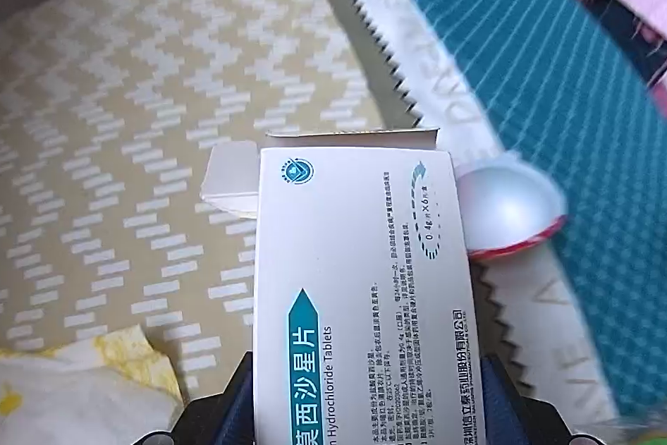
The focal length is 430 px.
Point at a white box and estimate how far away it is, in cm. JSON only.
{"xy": [371, 435], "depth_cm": 9.6}
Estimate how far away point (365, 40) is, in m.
0.248
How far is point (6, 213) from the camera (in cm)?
16.9
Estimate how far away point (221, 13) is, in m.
0.245
